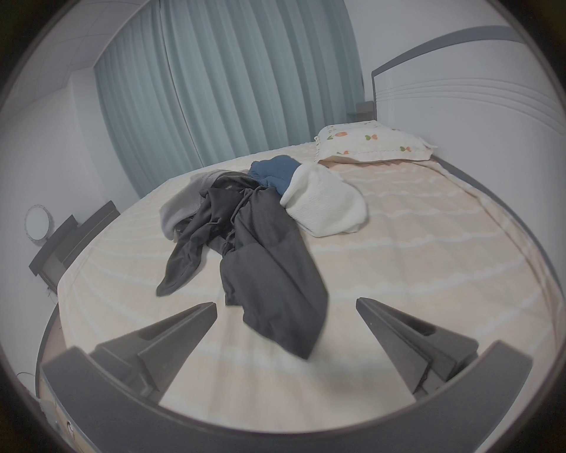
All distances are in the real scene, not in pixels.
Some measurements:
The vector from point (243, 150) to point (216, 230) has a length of 54.0 inches.
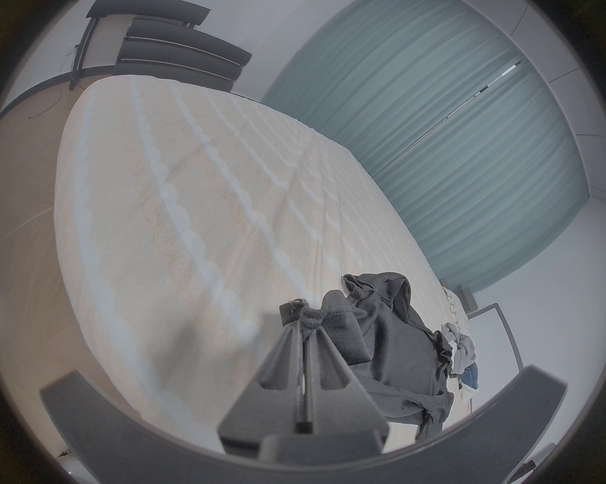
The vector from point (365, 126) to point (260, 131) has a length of 56.9 inches.
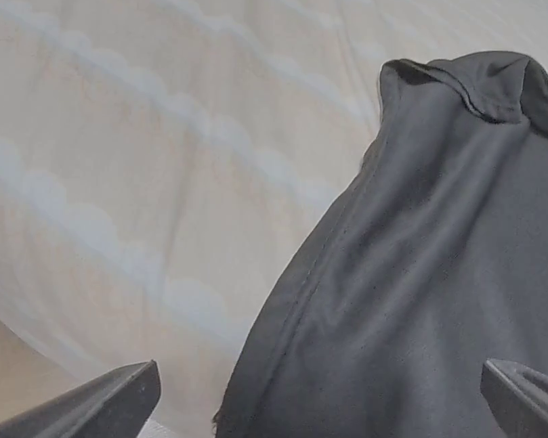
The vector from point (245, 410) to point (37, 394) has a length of 19.1 inches.
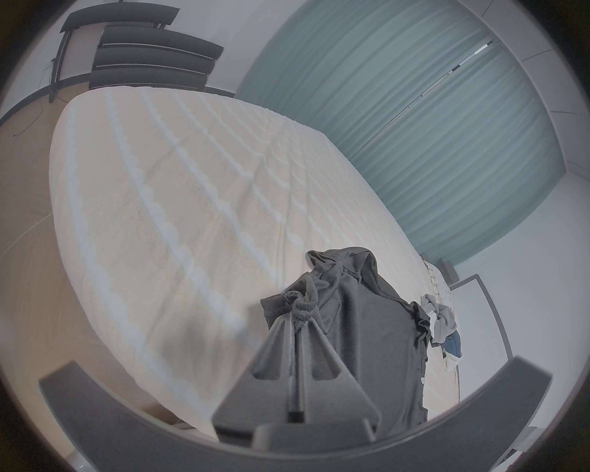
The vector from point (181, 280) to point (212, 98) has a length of 19.6 inches.
